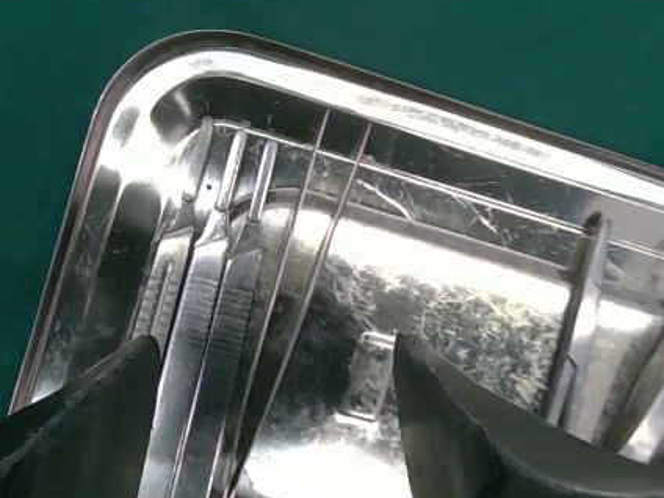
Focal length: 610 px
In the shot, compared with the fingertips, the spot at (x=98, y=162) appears higher.
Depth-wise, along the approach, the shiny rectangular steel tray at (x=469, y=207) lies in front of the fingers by 49 millimeters.
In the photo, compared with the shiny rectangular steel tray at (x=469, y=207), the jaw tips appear lower.
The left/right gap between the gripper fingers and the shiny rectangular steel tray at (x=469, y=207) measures 56 millimeters right.
